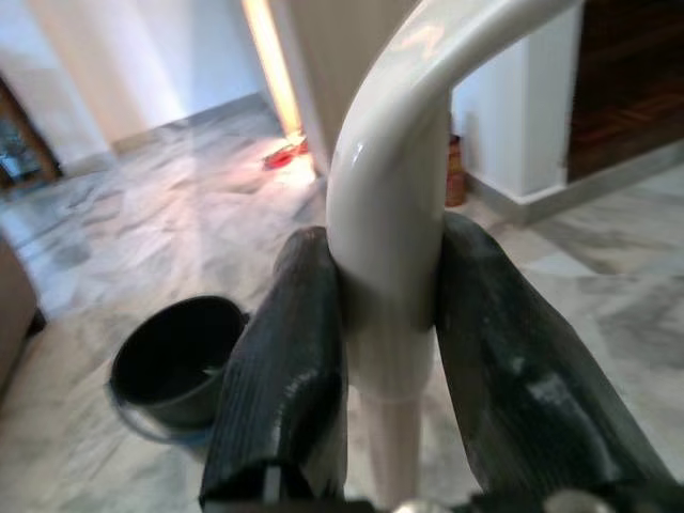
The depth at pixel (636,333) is 904 millimeters.
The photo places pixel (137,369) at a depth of 870 millimeters.
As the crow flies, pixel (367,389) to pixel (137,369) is 897 millimeters.
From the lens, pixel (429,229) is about 73 millimeters away.
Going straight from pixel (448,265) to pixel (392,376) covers 35 millimeters.
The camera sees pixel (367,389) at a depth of 104 millimeters.
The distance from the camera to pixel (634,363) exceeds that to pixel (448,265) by 787 millimeters.
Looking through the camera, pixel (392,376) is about 97 millimeters away.
